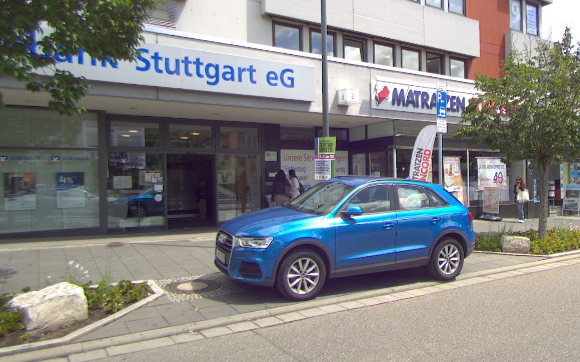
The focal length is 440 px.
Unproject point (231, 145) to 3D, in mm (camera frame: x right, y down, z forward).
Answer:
(-1780, -1069, 13835)

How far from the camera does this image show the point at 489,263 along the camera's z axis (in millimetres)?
7720

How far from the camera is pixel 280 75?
1138 centimetres

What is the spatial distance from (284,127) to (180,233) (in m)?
6.69

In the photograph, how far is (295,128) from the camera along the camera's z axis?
1648cm

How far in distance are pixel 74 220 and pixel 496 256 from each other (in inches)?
393

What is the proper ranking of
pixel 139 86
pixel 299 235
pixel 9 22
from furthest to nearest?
pixel 139 86 > pixel 299 235 > pixel 9 22

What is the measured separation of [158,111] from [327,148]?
5940 mm

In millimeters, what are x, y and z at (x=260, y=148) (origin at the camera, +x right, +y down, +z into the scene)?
(-916, -1010, 14211)

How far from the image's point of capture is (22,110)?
11158 millimetres

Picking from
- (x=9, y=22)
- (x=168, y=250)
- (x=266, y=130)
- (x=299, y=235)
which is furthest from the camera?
(x=266, y=130)

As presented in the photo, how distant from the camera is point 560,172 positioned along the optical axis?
62.7 ft

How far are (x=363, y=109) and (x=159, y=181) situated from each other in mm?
6206

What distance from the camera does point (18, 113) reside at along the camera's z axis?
11113mm

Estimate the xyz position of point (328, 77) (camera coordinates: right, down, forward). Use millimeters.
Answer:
(1101, -2802, 12283)

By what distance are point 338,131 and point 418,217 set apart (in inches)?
394

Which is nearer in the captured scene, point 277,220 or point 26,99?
point 277,220

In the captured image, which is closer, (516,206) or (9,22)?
(9,22)

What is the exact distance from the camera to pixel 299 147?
49.0 ft

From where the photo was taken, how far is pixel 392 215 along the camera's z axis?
649cm

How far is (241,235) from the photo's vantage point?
6.00 m

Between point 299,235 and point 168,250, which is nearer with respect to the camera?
point 299,235

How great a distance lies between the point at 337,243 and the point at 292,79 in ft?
21.0
